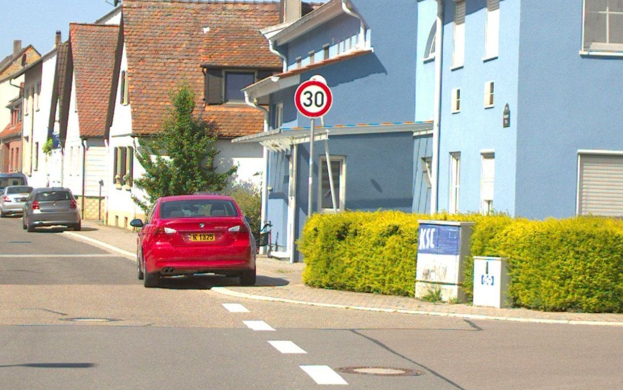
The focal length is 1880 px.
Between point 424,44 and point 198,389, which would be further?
point 424,44

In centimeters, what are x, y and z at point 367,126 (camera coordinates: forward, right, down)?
(3508, 104, -127)

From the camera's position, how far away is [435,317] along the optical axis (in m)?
23.6

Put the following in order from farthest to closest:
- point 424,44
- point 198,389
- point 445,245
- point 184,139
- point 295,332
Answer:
1. point 184,139
2. point 424,44
3. point 445,245
4. point 295,332
5. point 198,389

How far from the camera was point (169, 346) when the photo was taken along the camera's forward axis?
61.2 feet

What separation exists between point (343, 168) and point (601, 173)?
12535 millimetres

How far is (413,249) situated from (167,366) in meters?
10.7

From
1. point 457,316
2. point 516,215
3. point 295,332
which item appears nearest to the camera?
point 295,332

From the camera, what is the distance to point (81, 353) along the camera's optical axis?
17544 millimetres

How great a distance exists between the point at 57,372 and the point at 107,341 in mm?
3432

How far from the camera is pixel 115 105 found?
74891 millimetres

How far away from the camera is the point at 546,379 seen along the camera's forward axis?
16.3 meters

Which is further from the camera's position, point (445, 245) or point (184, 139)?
point (184, 139)

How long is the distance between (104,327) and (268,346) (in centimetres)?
255

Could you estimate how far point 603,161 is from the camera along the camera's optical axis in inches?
1157

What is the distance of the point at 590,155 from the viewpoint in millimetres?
29319

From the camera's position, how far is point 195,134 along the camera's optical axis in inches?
2363

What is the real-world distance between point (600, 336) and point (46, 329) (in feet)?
20.2

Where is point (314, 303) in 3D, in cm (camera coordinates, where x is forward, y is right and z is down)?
(2557, 4, 146)

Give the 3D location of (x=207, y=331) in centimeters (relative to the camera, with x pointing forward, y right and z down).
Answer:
(2069, -114, 149)

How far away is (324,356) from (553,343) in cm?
328

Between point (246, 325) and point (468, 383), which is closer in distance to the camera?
point (468, 383)

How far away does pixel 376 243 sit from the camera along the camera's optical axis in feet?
90.2
